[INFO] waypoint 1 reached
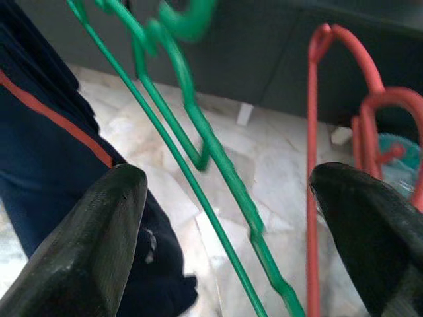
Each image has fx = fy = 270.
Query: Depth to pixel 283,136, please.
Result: 40.1in
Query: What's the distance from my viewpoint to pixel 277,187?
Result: 36.7in
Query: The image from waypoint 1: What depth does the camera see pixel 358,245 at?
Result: 2.9in
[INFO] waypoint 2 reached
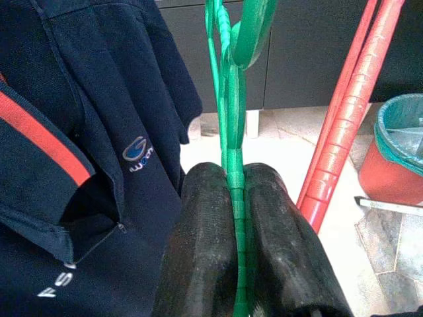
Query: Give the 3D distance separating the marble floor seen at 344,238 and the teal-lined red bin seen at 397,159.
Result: 10.7in
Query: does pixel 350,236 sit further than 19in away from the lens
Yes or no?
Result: Yes
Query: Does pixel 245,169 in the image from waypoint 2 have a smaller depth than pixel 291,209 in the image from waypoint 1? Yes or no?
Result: Yes
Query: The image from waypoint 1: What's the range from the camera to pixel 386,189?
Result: 2.8in
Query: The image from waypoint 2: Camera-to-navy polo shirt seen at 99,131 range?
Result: 8.8in
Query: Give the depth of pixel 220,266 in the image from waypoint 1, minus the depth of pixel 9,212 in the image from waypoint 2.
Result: 25.1in
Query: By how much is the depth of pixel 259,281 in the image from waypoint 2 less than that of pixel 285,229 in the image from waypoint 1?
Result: 32.0in
